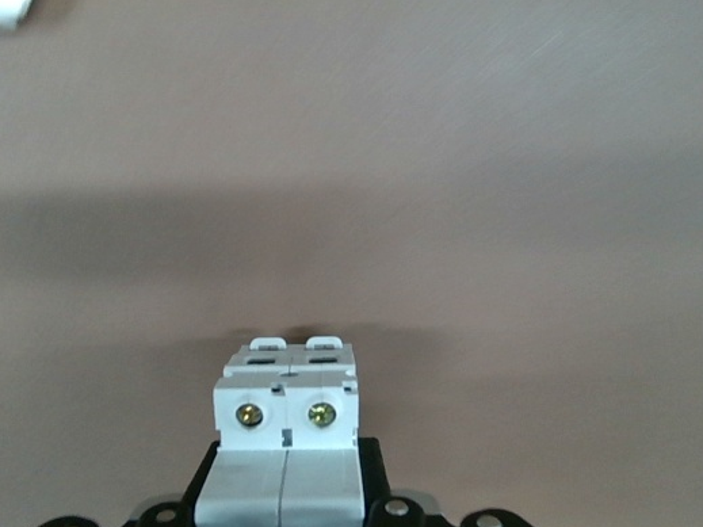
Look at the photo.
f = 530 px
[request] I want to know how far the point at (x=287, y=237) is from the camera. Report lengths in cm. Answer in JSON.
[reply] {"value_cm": 17.6}
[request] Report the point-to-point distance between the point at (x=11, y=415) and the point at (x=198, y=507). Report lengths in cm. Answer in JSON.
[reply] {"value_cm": 11.9}
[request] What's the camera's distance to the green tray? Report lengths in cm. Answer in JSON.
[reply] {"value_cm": null}
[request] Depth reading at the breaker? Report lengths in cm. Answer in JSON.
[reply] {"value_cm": 12.7}
